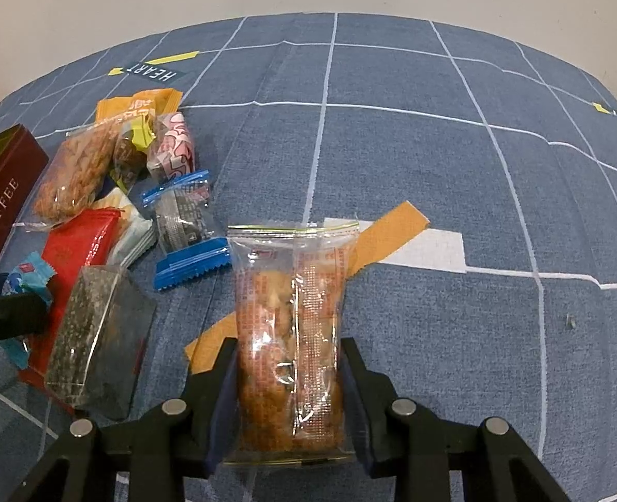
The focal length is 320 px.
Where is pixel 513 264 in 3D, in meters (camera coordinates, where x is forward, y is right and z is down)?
(0.141, 0.107, 0.006)

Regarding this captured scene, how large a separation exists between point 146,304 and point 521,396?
177mm

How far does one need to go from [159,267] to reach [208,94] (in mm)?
174

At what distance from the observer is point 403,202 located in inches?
6.53

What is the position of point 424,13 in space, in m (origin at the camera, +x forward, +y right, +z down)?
(0.317, 0.160, -0.318)

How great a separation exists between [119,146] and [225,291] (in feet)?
0.40

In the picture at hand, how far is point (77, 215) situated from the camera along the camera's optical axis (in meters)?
0.14

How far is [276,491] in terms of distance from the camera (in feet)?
0.32

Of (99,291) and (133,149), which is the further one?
(133,149)

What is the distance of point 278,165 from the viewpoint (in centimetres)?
18.6

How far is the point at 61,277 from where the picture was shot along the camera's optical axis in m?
0.12

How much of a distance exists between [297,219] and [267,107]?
0.11 m

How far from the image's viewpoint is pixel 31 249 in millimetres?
168

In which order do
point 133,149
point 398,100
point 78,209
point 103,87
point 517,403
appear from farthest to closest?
point 103,87
point 398,100
point 133,149
point 78,209
point 517,403

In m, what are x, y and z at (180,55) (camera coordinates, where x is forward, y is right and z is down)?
(0.307, -0.149, -0.236)

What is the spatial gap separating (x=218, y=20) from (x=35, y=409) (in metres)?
0.49

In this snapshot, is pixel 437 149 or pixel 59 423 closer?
pixel 59 423

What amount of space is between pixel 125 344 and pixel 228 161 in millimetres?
126

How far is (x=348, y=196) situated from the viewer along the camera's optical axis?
0.17 m

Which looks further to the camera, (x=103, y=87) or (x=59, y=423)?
(x=103, y=87)

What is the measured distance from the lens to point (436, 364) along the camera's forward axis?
4.75 inches

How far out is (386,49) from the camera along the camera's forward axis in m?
0.27

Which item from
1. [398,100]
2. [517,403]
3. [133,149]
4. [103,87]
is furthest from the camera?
[103,87]
